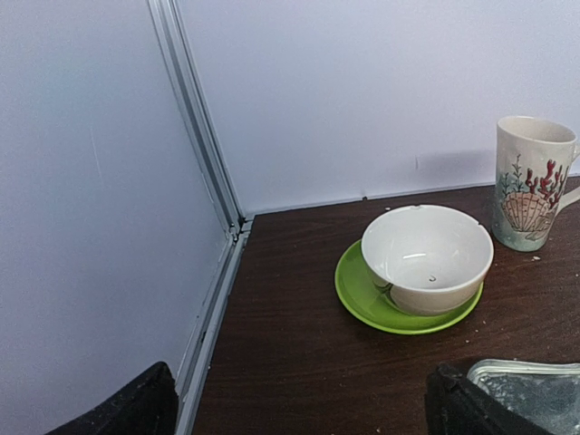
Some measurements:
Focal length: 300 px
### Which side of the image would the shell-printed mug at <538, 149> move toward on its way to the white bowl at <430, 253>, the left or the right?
Left.

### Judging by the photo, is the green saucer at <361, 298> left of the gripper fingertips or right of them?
Right.

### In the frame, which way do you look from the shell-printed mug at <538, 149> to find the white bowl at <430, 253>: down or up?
Down.

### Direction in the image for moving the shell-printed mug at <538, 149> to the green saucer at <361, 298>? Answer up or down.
Down.

